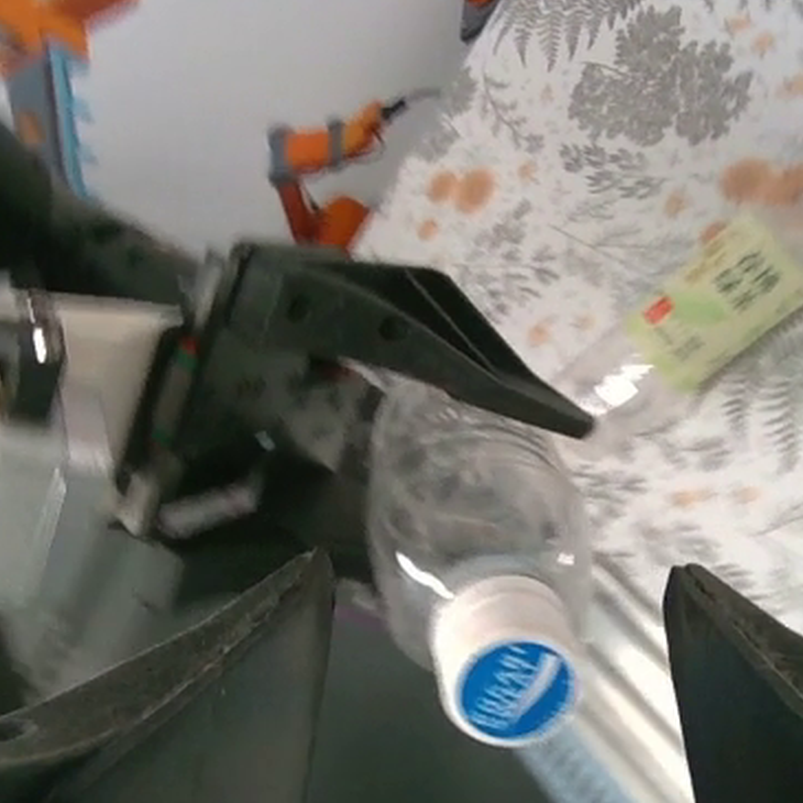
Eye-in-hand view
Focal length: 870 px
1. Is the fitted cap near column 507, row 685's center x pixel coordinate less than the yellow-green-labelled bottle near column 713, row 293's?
Yes
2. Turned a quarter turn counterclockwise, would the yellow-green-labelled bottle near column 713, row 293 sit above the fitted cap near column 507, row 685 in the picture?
Yes
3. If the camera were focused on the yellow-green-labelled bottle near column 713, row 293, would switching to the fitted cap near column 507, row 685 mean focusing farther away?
No
